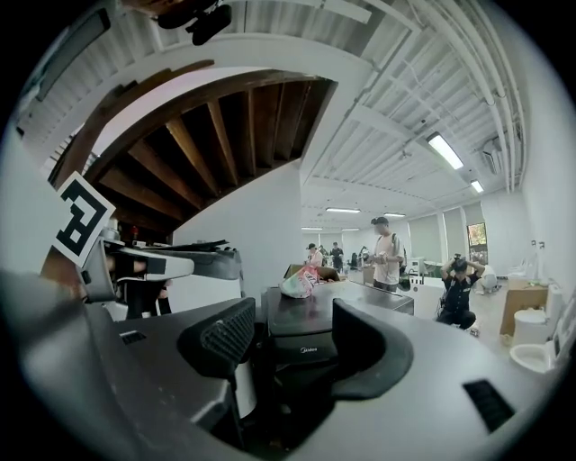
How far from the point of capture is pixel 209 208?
65.93 inches

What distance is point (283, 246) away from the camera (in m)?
1.93

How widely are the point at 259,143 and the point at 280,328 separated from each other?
1.70m

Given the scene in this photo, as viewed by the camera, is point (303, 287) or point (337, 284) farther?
point (337, 284)

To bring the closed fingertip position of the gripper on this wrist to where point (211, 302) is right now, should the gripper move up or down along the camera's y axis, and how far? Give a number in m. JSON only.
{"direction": "down", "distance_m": 0.225}

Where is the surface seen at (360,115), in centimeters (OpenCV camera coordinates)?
(74.9, -124.6, 111.6)

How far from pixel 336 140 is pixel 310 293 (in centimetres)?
172.4

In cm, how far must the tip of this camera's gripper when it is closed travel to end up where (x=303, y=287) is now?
61.4

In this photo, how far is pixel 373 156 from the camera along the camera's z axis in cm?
201.0

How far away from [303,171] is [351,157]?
89.1 centimetres

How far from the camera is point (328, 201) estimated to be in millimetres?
4098

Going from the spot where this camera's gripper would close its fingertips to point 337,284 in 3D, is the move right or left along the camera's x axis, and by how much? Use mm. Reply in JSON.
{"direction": "right", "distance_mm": 352}

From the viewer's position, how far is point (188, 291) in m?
0.41

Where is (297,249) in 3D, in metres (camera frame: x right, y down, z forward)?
(0.094, 0.278, 1.983)

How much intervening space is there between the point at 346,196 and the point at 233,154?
3250 mm

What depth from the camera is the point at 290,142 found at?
5.138 feet

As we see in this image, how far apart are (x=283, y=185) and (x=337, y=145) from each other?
1.05 m

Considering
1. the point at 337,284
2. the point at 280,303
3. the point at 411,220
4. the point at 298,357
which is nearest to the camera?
the point at 298,357

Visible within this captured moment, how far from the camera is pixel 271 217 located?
1.92 metres

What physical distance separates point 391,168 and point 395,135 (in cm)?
124.8

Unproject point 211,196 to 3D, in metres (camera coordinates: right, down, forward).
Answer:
(-1.072, -0.459, 1.647)

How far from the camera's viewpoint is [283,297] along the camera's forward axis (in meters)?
0.68

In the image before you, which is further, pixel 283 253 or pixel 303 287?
pixel 283 253

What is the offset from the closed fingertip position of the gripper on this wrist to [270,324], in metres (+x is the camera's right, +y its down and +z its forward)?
(-0.061, 0.257, 0.291)

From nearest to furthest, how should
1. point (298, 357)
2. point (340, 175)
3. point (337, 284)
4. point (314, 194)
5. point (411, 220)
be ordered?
point (298, 357)
point (337, 284)
point (340, 175)
point (314, 194)
point (411, 220)

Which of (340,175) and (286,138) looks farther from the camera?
(340,175)

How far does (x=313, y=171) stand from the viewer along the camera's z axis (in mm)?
2214
